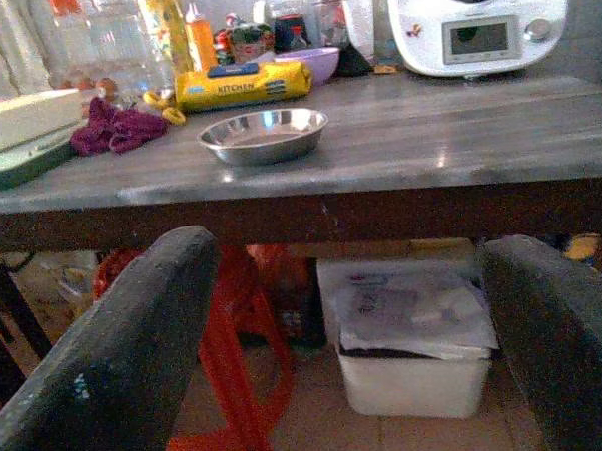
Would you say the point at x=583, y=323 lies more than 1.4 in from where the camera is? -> yes
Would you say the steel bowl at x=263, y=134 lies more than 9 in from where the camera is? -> yes
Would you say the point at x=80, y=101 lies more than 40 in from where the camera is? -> no
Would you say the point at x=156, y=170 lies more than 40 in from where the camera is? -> no
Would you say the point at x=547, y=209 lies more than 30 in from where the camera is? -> no
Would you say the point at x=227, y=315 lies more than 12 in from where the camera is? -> yes
